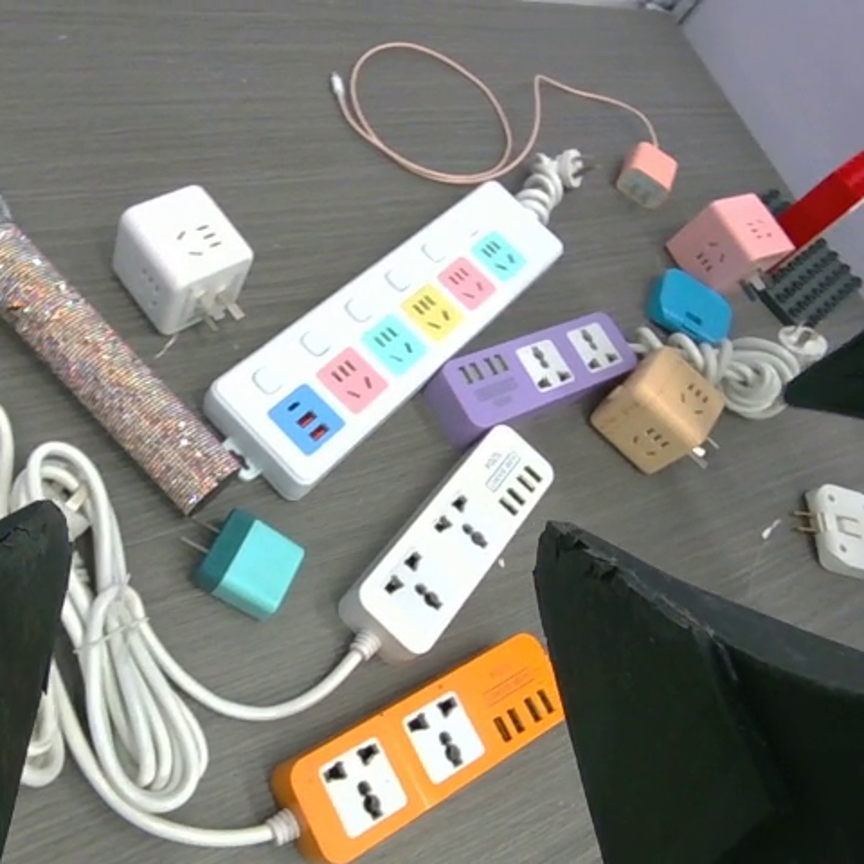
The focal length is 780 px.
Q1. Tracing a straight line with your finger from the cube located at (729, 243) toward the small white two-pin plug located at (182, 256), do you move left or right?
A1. left

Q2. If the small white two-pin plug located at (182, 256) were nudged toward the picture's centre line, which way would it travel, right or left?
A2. right

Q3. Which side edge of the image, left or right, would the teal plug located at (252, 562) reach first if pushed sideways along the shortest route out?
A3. left

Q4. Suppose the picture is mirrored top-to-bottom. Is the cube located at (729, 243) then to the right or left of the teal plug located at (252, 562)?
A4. right

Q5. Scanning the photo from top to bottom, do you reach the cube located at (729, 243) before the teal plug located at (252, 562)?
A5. yes

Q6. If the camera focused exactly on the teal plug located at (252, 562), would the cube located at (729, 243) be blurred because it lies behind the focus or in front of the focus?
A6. behind the focus

